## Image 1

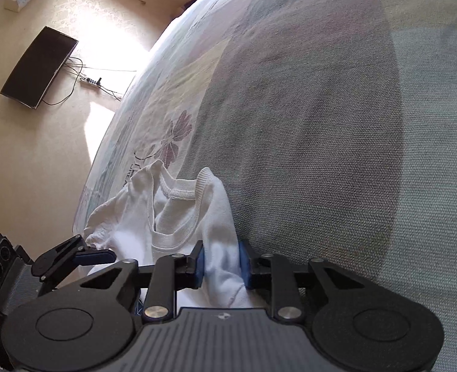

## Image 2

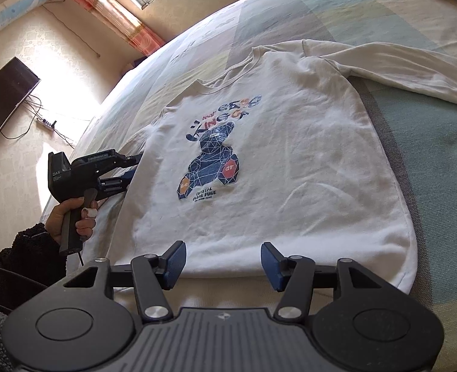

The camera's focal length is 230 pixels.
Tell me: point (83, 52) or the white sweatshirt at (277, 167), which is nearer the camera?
white sweatshirt at (277, 167)
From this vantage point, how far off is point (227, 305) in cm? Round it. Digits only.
20
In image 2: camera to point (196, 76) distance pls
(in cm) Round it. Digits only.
55
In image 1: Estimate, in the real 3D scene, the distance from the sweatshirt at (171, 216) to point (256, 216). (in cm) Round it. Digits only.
11
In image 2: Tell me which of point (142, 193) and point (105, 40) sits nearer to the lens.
point (142, 193)
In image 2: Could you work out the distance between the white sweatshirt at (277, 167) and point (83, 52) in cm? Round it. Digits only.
283
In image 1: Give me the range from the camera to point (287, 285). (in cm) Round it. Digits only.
7
